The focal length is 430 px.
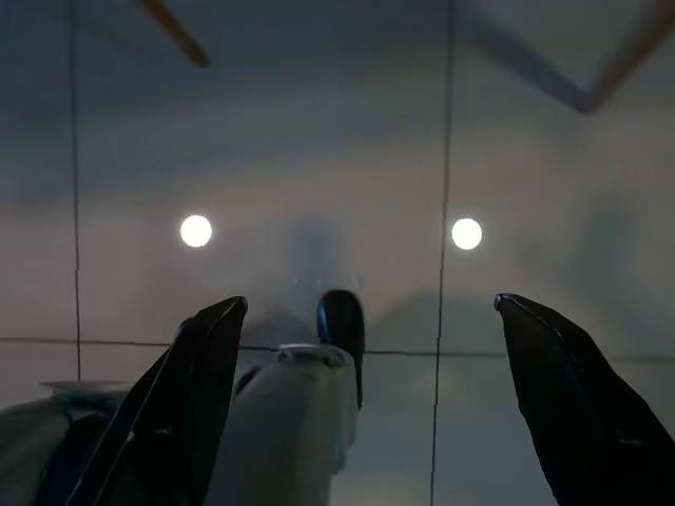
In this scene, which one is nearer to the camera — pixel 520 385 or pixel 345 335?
pixel 520 385

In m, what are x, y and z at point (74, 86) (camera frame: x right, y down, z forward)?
(-0.422, -0.259, 0.679)

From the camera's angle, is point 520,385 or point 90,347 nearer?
point 520,385

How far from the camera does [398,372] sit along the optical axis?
64.3 centimetres

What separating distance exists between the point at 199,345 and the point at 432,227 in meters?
0.59

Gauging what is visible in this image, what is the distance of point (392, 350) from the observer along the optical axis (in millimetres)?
642

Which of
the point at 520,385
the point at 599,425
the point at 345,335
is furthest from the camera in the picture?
the point at 345,335

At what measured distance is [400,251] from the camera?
643 millimetres

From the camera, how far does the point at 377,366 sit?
25.36 inches

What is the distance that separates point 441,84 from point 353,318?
382mm

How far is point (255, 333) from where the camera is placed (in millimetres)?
647

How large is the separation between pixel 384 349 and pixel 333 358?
28.1cm

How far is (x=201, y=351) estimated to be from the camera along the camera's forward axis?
83 mm

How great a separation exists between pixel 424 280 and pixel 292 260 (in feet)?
0.66

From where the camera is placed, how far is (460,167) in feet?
2.11

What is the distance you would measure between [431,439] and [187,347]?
644mm

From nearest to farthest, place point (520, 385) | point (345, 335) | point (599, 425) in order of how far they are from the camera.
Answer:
point (599, 425) → point (520, 385) → point (345, 335)

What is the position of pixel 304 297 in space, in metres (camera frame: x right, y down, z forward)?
(-0.050, 0.076, 0.648)

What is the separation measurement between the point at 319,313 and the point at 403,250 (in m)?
0.16

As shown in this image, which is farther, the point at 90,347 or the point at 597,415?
the point at 90,347

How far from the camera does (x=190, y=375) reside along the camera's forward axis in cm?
7.8

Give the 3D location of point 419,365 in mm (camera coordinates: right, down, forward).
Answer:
(124, 178, 643)

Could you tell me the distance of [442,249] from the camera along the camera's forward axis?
25.24 inches
